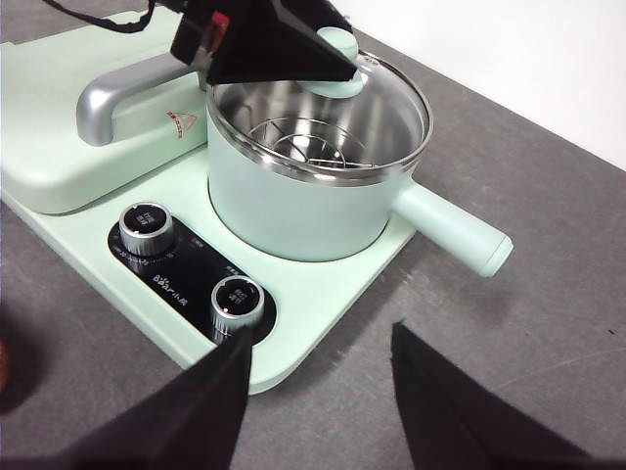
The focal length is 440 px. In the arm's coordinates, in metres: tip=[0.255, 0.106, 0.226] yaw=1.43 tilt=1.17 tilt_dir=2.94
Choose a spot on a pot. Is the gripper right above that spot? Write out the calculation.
Pot: pixel (294, 206)
Where the gripper would land: below the image
Offset right in the image ≈ -0.004 m
Offset up in the image ≈ 0.145 m
Image right, in the arm's axes = (cos(yaw), sin(yaw)) = (cos(1.43), sin(1.43)) = (0.140, 0.990)
Image up, in the arm's axes = (-sin(yaw), cos(yaw)) = (-0.990, 0.140)
Move = offset right · image right + offset up · image up = -0.004 · (0.140, 0.990) + 0.145 · (-0.990, 0.140) = (-0.144, 0.016) m
Target = tip + move = (0.255, 0.106) + (-0.144, 0.016) = (0.111, 0.122) m
Length of the move = √((-0.144)² + 0.016²) = 0.145 m
Lined up (within 0.02 m)? 0.145 ≥ 0.02, so no
